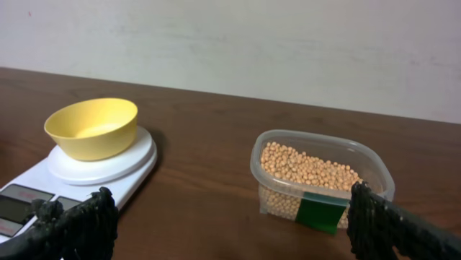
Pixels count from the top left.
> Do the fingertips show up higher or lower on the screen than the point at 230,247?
higher
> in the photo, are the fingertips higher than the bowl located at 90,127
no
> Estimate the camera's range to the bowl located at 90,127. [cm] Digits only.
37.3
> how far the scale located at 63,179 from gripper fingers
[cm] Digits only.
29.9
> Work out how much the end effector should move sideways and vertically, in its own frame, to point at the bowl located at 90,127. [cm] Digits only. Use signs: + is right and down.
[-22.3, 8.2]
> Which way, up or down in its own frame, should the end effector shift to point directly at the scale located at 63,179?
down
